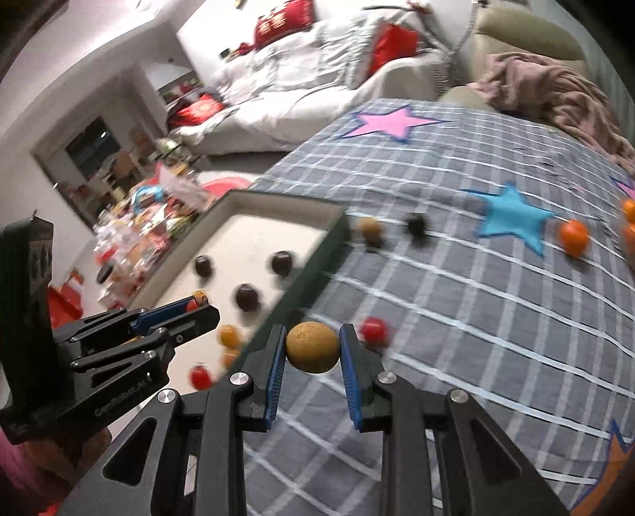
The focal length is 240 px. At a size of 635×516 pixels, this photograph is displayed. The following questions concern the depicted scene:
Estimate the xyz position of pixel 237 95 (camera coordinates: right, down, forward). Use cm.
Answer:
(-75.8, -182.1, 196.1)

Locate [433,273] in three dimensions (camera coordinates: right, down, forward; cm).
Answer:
(10.9, 0.2, 19.9)

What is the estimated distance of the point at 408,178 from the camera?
0.29 m

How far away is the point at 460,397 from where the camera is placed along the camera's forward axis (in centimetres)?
6.0

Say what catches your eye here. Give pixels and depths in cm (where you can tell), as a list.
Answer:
- orange (574,237)
- round tan fruit (312,347): 10.6 cm
- dark fruit (417,225): 21.9 cm

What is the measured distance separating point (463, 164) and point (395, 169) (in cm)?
10.5

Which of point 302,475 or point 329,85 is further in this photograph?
point 329,85

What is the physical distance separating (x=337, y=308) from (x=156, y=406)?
172 millimetres

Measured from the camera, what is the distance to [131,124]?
3174 mm

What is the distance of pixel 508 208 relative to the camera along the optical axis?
7.80 inches

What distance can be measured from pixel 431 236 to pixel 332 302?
12.0cm

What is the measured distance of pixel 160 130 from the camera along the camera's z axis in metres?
3.56

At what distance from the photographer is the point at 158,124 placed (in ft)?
11.34

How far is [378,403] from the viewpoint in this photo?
0.07m

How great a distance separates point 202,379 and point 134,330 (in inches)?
3.08

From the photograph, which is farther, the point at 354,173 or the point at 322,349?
the point at 354,173

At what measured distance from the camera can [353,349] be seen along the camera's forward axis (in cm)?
9.6

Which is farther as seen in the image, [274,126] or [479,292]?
[274,126]
